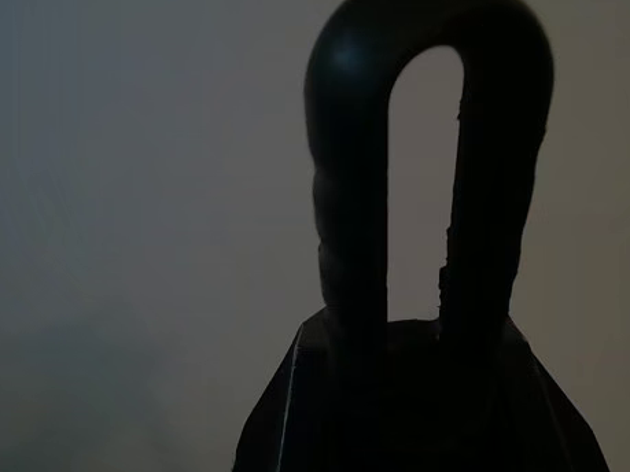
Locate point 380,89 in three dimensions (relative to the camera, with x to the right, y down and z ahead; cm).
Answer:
(0.7, -1.4, 5.4)

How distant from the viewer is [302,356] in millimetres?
77

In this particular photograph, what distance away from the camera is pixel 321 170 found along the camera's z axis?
5.9cm

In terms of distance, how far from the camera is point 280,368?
0.079 meters

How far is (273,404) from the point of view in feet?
0.242

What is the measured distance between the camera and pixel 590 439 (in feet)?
0.226

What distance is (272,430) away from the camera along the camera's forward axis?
70mm

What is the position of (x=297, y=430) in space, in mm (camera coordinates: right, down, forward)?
(-2, 24, 69)

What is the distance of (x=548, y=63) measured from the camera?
5.6 cm

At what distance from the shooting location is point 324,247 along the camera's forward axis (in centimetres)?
6.3

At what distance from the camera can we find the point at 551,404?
7.1 cm

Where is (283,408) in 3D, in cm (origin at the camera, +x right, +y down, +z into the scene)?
(-0.4, 2.2, 7.1)
